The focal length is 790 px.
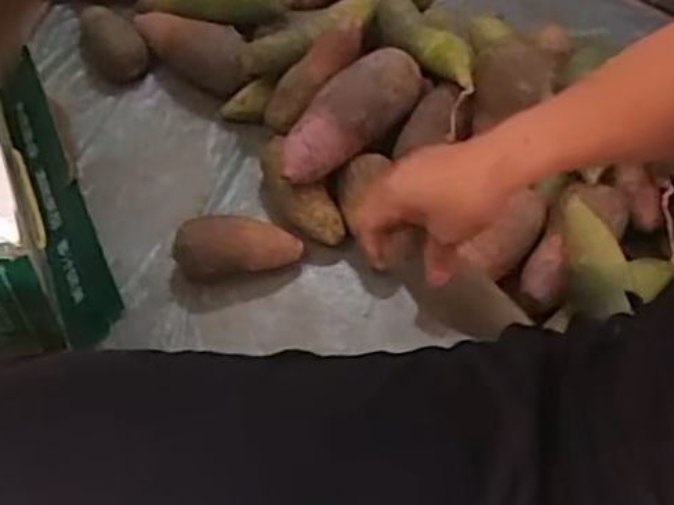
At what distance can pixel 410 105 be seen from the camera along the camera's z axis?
0.89 metres

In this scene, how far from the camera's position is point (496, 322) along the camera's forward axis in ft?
2.07

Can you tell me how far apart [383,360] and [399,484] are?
0.08 metres

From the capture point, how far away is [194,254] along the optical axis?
81.7cm

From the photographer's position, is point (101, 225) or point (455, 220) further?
point (101, 225)

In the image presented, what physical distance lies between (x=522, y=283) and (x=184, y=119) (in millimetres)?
469

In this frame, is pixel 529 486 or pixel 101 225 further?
pixel 101 225

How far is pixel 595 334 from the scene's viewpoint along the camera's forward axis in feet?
1.42

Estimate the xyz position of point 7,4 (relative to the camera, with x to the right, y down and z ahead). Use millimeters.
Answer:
(-426, -321, 1008)

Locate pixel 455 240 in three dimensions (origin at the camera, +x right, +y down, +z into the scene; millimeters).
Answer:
(83, -8, 550)

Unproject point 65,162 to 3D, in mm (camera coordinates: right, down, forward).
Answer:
(-277, -92, 797)

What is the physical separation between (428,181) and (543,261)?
35.0 cm

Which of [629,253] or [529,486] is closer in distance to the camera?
[529,486]

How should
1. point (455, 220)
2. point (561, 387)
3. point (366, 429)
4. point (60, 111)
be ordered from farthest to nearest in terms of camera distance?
point (60, 111)
point (455, 220)
point (561, 387)
point (366, 429)

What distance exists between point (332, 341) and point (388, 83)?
0.30 meters

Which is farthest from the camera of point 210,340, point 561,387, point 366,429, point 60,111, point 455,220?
point 60,111

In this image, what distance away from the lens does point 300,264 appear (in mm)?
865

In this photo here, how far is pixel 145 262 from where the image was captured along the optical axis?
2.849ft

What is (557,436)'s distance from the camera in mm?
366

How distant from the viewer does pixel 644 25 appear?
1.17 metres

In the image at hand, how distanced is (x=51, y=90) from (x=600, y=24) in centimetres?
79.1

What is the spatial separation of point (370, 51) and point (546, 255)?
303mm

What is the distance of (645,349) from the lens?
368 mm
